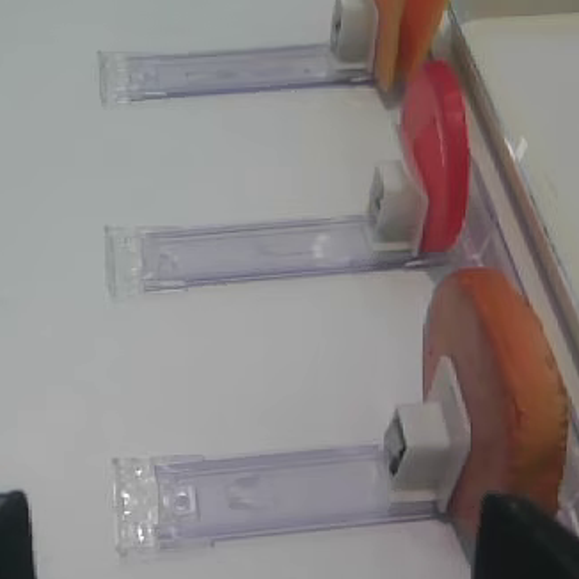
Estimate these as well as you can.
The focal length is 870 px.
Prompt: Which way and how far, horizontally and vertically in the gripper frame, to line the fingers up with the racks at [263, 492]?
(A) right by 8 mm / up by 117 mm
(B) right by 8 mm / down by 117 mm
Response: (B)

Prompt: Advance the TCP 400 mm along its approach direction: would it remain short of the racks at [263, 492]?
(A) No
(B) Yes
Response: (A)

